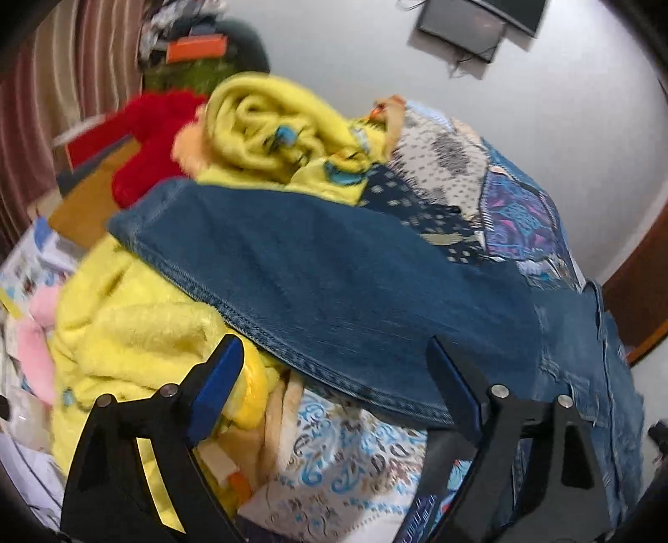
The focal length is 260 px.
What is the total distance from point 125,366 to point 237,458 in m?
0.09

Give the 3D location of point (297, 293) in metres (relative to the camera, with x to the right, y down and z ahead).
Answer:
(-0.026, 0.016, 0.177)

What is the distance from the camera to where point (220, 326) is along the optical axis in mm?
135

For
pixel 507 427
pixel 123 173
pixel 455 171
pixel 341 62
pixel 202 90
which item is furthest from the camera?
pixel 341 62

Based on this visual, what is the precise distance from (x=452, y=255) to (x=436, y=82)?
123.4 cm

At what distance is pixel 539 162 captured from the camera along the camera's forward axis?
3.451 ft

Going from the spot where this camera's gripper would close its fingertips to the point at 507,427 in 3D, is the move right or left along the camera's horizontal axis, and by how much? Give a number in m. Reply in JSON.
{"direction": "right", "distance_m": 0.048}

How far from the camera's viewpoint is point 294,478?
4.92 inches

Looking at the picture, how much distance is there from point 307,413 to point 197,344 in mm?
87

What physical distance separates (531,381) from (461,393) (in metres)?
0.16

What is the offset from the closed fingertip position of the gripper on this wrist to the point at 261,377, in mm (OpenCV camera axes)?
(-44, 30, 10)

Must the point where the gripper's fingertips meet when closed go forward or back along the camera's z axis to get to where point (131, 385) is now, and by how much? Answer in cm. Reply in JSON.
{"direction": "back", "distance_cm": 2.0}

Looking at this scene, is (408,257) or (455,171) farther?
(455,171)

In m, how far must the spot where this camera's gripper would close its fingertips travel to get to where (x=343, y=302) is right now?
0.05

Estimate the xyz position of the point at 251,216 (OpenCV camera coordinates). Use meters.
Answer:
(-0.070, -0.046, 0.206)

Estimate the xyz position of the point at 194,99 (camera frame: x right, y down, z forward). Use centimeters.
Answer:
(-21.1, -25.8, 28.1)

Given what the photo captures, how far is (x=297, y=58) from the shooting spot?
1.01m

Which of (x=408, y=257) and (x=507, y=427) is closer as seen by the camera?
(x=507, y=427)

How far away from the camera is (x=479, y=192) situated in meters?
0.44

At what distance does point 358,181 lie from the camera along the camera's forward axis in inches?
10.02

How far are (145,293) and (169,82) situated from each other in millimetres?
1268

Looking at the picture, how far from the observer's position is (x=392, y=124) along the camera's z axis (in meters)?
0.39

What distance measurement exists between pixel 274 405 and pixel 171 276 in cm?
11.4

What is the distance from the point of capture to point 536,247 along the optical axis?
358 millimetres

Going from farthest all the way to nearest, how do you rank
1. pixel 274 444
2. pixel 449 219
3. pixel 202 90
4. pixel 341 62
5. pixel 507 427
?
pixel 341 62 → pixel 202 90 → pixel 449 219 → pixel 274 444 → pixel 507 427

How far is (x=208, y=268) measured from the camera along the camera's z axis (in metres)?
0.17

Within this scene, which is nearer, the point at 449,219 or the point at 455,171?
the point at 449,219
